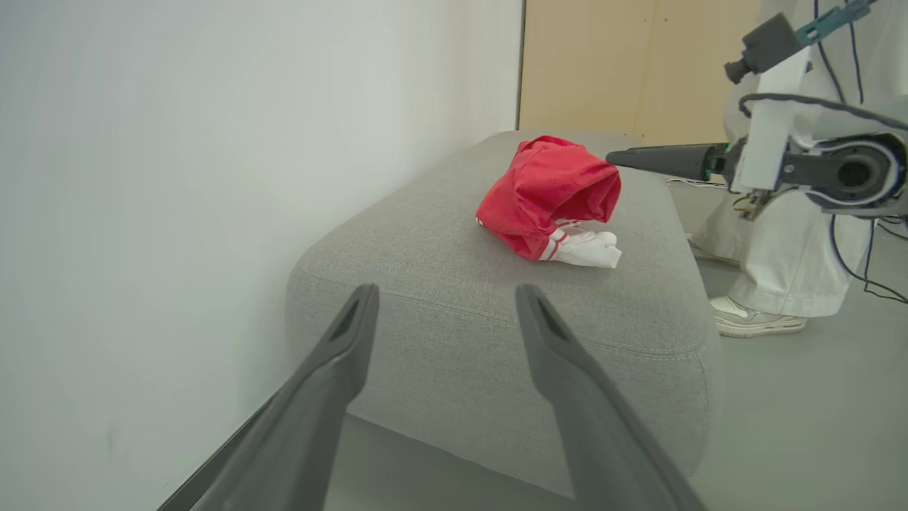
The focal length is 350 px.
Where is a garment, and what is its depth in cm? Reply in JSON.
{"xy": [546, 192], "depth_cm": 34.5}
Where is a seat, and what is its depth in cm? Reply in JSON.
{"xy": [426, 241], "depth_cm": 45.7}
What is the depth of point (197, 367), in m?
0.482
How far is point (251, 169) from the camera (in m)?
0.501
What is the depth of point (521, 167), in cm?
37.1
